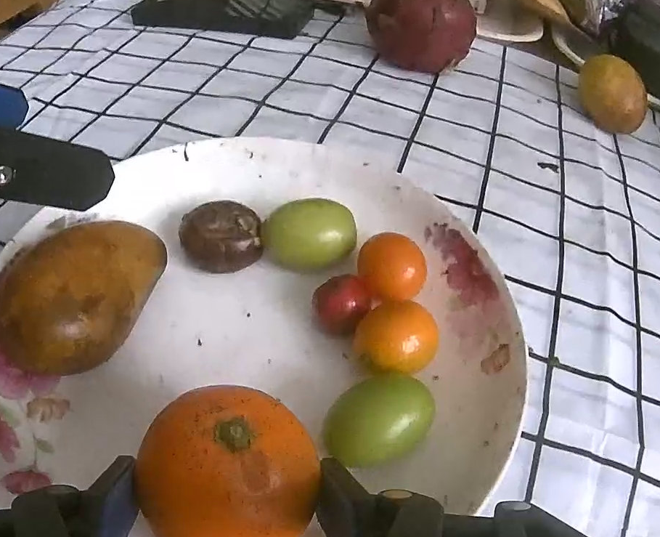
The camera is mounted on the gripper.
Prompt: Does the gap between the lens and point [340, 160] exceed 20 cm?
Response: Yes

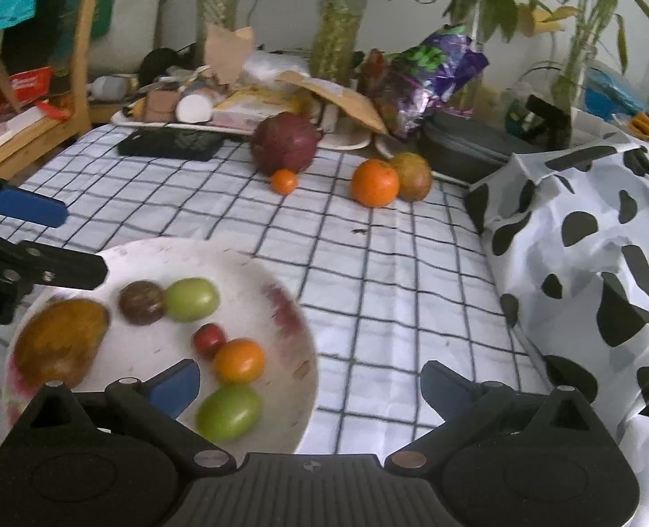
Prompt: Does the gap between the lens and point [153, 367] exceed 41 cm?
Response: No

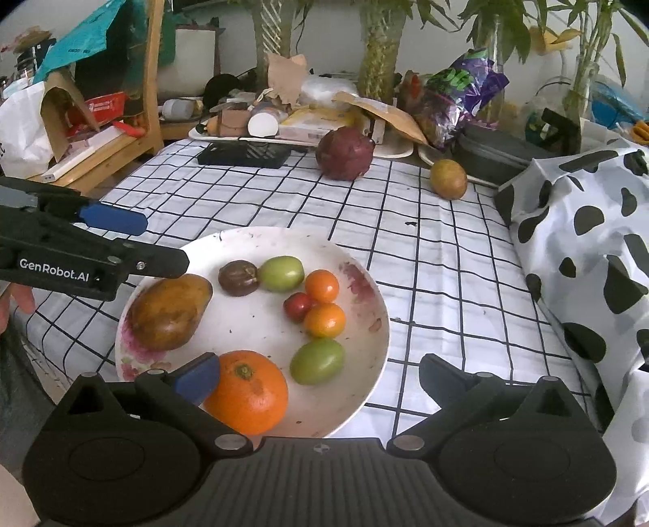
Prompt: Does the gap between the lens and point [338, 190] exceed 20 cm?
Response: Yes

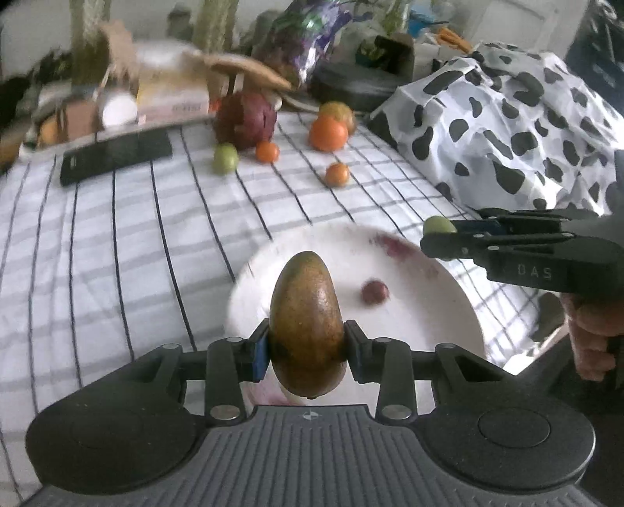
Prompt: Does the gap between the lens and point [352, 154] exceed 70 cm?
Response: No

